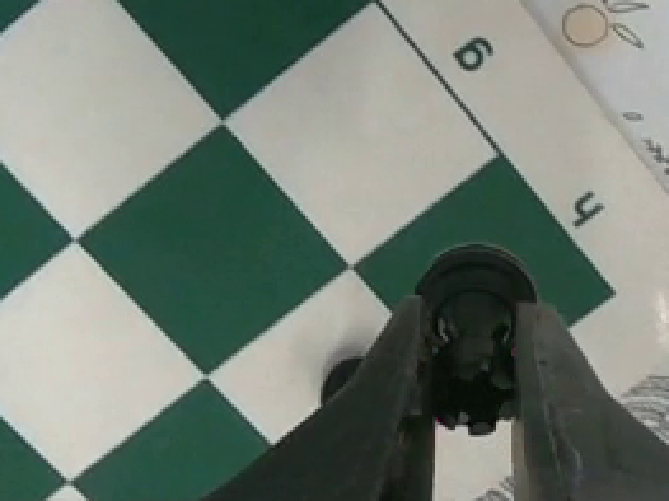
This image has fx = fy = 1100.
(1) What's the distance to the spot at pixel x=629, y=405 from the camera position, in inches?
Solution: Approx. 8.9 inches.
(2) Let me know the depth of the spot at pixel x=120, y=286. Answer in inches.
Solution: Approx. 8.7 inches.
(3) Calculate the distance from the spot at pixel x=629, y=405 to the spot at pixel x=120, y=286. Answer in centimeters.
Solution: Approx. 10.5 centimeters.
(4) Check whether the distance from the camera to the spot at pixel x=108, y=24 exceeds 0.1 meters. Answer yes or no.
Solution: Yes.
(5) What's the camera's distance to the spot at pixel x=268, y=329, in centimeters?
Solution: Approx. 22.2 centimeters.
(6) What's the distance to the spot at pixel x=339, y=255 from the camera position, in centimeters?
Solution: Approx. 21.7 centimeters.
